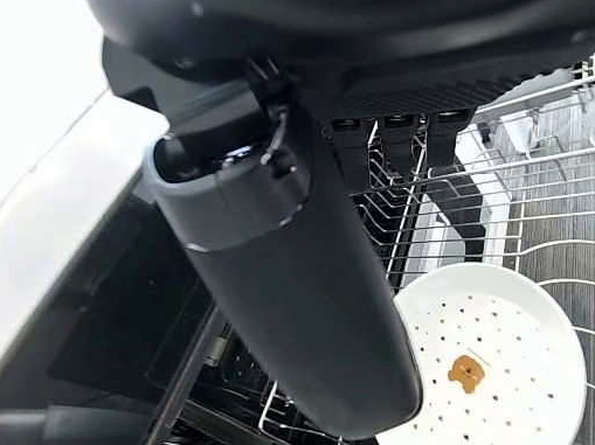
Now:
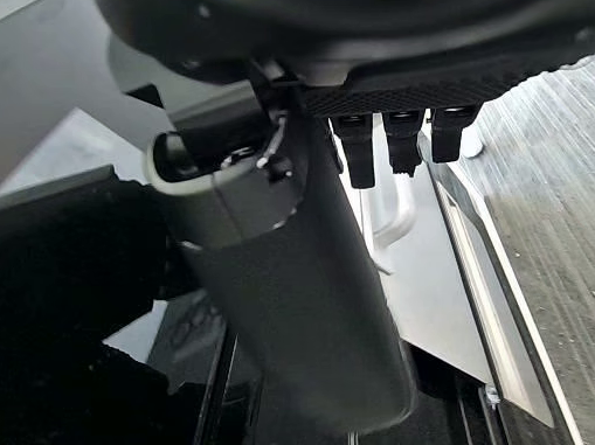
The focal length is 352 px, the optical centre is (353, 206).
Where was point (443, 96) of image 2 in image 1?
on the gripper
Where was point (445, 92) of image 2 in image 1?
on the gripper
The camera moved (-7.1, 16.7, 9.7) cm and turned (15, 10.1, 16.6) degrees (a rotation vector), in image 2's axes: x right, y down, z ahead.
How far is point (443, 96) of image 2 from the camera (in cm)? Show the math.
Match in image 1: it moves with the camera, so can't triangulate
Depth by eye ≈ 7.3 cm
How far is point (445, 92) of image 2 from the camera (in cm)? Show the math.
Match in image 1: it moves with the camera, so can't triangulate
Depth by eye ≈ 7.1 cm
